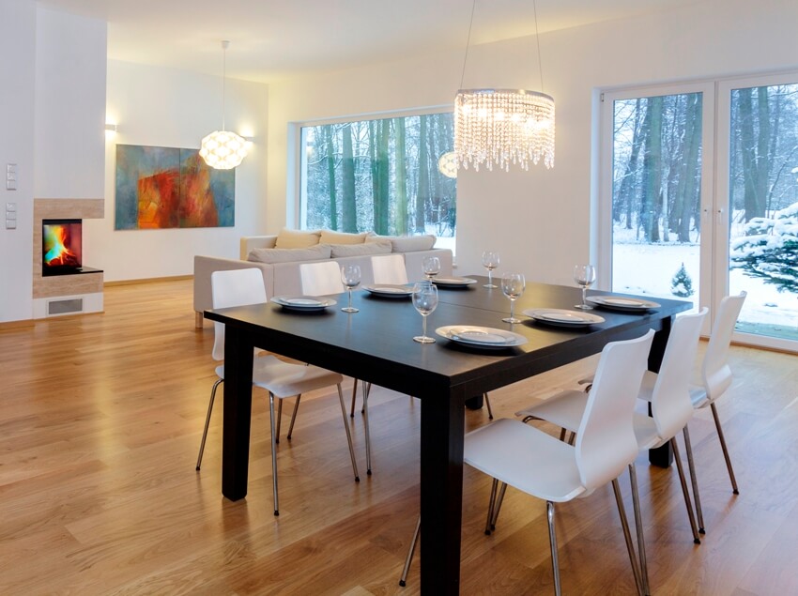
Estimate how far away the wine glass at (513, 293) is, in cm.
258.4
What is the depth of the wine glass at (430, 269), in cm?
318.0
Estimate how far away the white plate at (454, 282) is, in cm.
355.1
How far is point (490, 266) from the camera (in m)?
3.350
